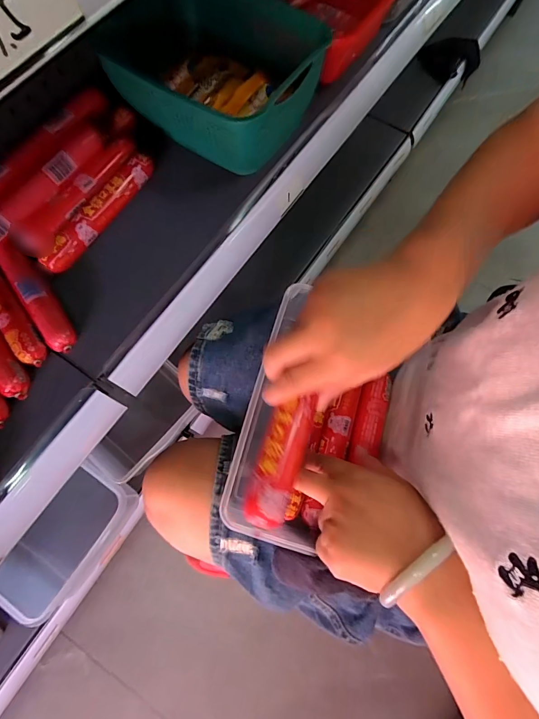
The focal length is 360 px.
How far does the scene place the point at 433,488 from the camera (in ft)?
0.89

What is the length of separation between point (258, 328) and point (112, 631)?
27.55 inches

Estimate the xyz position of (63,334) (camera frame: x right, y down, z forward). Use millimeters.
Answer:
(-213, -26, 376)

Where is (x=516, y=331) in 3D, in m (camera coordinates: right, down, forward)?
(0.149, -0.017, 0.218)

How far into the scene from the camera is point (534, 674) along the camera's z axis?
0.575 ft

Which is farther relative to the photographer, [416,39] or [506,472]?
[416,39]

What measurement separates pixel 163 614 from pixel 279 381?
71.1 cm

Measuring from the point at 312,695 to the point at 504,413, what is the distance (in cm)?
78.2

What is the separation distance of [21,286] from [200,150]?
0.886 feet

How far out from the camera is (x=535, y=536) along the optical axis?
0.594ft

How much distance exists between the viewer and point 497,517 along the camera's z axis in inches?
8.02

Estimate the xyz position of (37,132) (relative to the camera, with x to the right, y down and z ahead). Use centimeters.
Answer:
(-26.5, -25.9, 41.5)

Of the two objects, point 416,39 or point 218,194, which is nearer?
point 218,194

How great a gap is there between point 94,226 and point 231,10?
1.093 feet

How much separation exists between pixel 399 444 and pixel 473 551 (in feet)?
0.55

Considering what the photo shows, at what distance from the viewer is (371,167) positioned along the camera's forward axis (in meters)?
0.92

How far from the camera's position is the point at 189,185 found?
47.2cm

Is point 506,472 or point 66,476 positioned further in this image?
point 66,476

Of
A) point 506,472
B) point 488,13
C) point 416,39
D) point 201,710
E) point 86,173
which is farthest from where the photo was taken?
point 488,13

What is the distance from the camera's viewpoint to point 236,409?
0.44 meters

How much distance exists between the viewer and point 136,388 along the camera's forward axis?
406mm

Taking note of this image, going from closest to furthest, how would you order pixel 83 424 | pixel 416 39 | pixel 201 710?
pixel 83 424, pixel 416 39, pixel 201 710

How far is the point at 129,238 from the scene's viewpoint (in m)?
0.47
